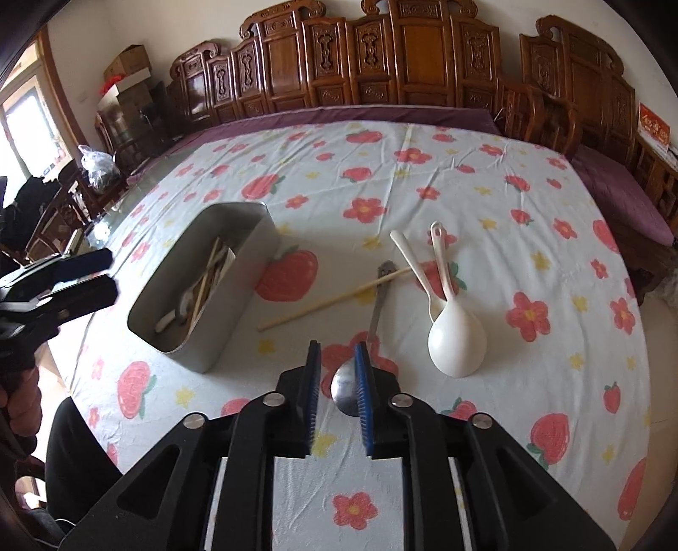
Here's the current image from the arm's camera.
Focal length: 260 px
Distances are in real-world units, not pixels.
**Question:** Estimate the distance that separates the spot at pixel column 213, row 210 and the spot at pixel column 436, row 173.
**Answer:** It comes to 34.9cm.

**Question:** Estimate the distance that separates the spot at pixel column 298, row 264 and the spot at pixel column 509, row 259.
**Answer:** It comes to 25.3cm.

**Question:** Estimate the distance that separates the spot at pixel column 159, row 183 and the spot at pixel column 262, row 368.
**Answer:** It comes to 72.0cm.

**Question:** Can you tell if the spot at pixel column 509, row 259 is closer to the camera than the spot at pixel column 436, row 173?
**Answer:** yes

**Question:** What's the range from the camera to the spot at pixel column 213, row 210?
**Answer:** Roughly 33.4cm.

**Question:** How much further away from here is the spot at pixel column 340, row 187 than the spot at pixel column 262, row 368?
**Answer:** Around 15.2cm deeper.

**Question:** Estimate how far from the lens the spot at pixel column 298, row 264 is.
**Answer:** It's roughly 30.4cm from the lens.

